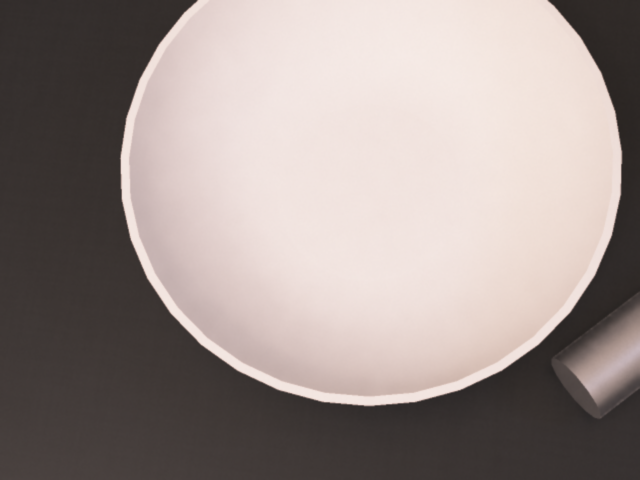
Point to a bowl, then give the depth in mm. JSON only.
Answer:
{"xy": [371, 187], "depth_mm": 448}

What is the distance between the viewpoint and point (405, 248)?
0.44 metres

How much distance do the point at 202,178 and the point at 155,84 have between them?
41mm

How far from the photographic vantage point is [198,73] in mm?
441

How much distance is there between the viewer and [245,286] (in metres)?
0.43

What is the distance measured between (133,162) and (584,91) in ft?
0.54

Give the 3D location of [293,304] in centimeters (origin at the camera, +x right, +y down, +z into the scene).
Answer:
(-1.0, 2.4, 43.3)

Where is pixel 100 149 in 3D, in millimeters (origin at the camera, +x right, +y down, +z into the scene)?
(-88, -36, 463)

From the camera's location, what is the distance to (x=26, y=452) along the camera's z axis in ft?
1.41

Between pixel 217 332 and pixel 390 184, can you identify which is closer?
pixel 217 332

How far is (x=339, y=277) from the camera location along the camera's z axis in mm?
439

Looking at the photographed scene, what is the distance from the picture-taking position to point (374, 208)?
0.45 meters

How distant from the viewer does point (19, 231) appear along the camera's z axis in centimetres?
45.5

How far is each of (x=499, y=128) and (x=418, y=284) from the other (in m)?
0.07

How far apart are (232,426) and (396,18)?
0.17 meters

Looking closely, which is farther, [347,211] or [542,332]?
[347,211]

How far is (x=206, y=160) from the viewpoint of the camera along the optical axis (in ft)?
1.46
